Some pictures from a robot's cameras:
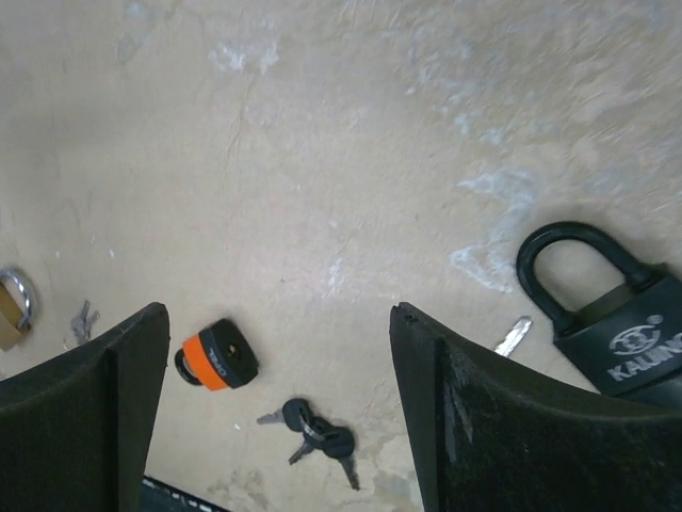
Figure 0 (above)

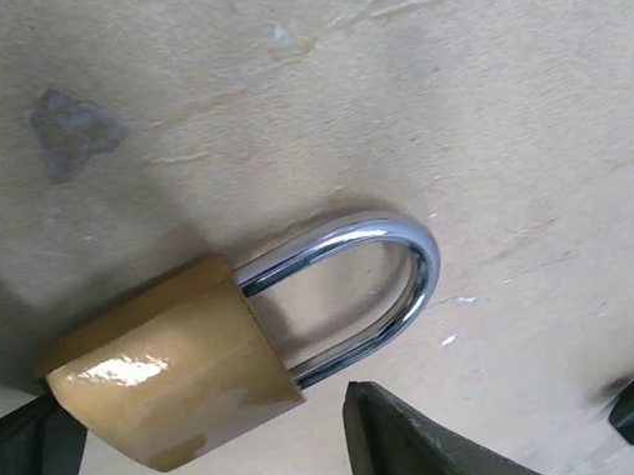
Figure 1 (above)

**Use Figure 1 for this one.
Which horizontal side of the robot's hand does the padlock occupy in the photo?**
Left

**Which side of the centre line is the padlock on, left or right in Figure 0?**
Right

